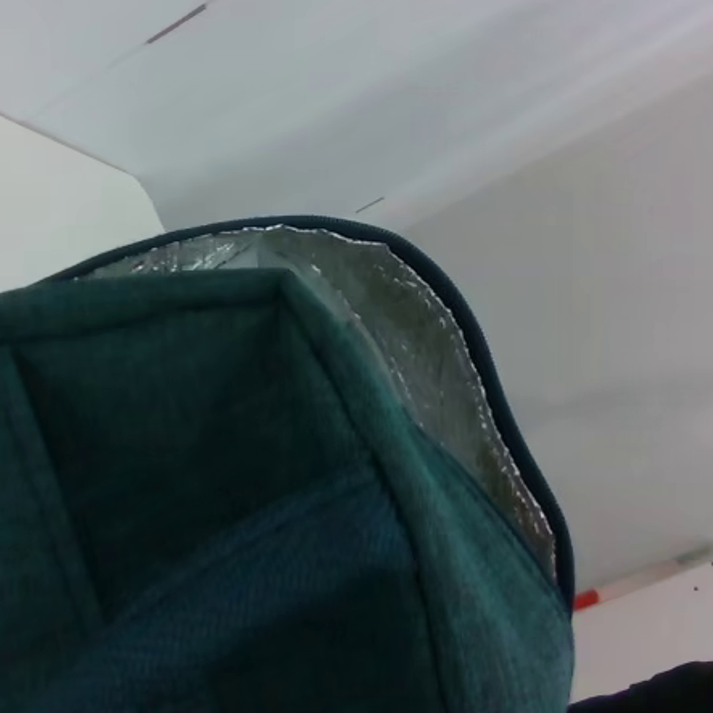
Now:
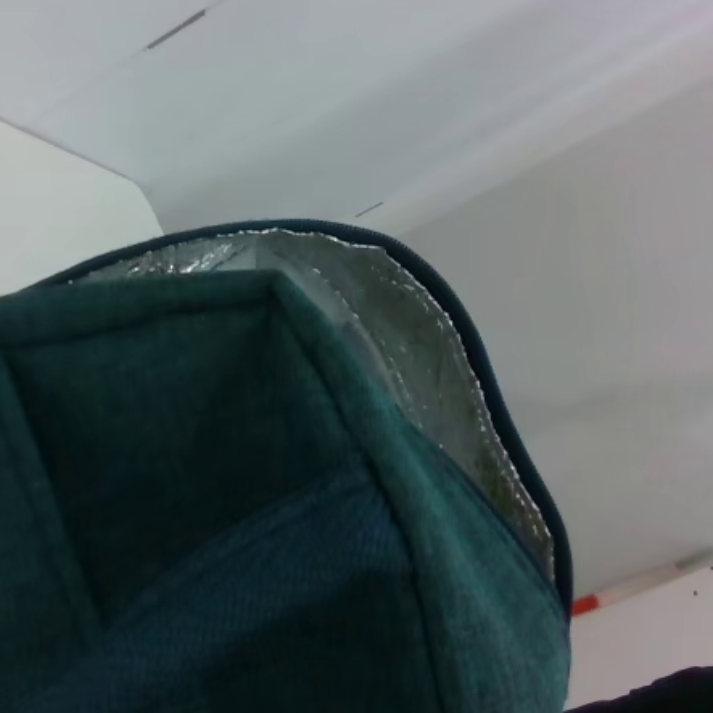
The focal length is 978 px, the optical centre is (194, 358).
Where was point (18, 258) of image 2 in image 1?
[18, 253]
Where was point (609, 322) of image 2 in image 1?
[609, 318]
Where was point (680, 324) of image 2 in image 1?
[680, 319]
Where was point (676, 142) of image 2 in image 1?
[677, 137]
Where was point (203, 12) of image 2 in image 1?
[203, 6]
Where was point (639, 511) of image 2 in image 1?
[640, 506]
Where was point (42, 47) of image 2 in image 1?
[42, 42]
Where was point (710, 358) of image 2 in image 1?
[710, 353]
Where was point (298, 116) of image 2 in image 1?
[298, 112]
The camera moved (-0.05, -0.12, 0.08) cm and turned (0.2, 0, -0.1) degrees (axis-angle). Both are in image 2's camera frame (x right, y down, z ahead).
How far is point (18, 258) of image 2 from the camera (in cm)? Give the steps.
In image 1: (18, 253)
Lens distortion: small
With the camera's turn undone = (18, 253) rotated by (-0.2, 0, 0.1) degrees = (18, 256)
Parallax in y = 256 - 258 = -2 px, too small to triangulate
Estimated depth: about 56.7 cm
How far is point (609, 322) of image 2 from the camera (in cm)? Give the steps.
In image 1: (609, 318)
Lens distortion: small
With the camera's turn undone = (609, 318) rotated by (-0.2, 0, 0.1) degrees = (609, 322)
Parallax in x = 609 - 609 = 0 px, too small to triangulate
Estimated depth: about 138.8 cm
